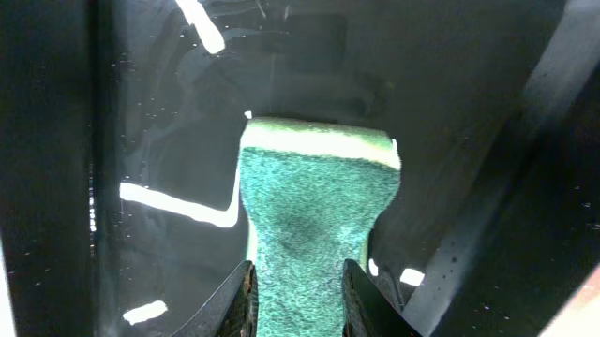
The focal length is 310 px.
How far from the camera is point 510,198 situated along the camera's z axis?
12.8 centimetres

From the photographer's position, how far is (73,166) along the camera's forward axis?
0.388 feet

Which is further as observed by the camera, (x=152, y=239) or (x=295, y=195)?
(x=152, y=239)

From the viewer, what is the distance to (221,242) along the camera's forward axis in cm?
14.6

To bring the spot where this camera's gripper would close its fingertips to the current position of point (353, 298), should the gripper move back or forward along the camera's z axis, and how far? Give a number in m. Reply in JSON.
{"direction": "back", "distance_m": 0.019}

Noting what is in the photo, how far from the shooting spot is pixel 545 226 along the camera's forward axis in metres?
0.11

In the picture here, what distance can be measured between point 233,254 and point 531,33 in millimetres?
152

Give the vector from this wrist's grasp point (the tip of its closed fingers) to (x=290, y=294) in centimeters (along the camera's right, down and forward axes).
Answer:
(-0.3, 1.4, 2.1)

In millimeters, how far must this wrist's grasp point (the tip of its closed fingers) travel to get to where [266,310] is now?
33

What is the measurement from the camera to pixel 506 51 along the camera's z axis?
111 millimetres

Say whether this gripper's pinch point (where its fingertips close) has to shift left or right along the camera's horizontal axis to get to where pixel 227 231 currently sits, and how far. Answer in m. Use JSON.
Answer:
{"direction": "left", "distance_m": 0.034}

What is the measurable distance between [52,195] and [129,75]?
2.10 inches

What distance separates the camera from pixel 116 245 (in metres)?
0.15

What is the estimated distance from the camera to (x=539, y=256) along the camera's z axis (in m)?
0.11

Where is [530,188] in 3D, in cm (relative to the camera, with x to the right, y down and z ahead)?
(9.2, 0.8, 12.0)

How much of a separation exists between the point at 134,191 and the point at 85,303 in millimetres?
68

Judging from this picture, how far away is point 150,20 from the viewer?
0.11 m

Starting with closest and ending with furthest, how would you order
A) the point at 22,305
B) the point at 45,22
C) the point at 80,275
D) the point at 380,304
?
the point at 380,304
the point at 45,22
the point at 22,305
the point at 80,275

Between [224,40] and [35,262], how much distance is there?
0.11 meters

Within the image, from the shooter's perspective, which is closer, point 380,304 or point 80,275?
point 380,304

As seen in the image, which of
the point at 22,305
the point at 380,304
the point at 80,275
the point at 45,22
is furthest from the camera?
the point at 80,275

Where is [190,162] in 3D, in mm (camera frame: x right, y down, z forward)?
(-47, -3, 131)

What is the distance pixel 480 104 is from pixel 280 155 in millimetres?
83

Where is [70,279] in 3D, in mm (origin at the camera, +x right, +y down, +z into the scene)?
(-103, 49, 135)

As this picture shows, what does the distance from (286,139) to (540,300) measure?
11.2cm

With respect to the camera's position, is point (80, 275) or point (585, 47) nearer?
point (585, 47)

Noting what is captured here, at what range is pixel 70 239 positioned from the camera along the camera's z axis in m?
0.13
